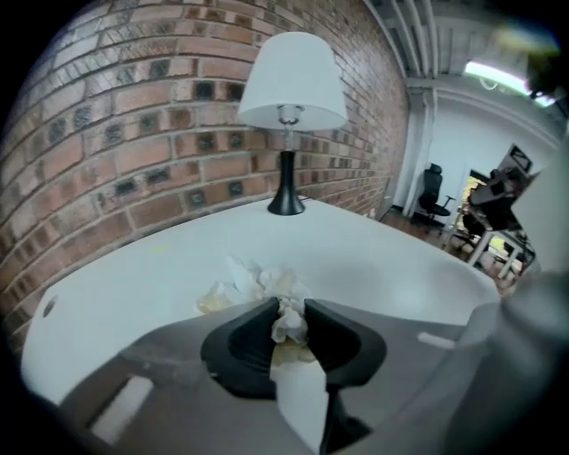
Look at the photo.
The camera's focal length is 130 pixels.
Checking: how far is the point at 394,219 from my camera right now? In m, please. 2.073 meters
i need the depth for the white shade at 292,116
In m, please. 0.203 meters
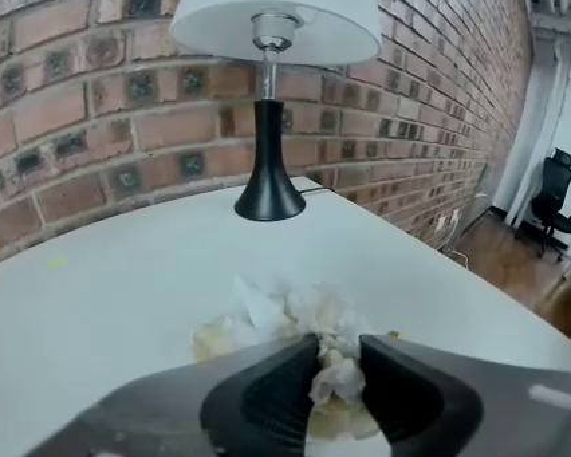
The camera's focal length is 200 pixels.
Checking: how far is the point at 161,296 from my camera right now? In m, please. 0.155 meters
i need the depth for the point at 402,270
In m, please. 0.167 meters
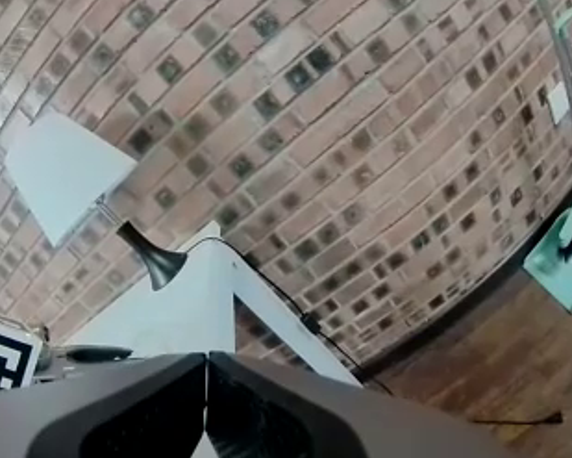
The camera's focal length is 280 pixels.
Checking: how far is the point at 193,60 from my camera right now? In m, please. 0.457 meters
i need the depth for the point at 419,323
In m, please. 0.842 meters
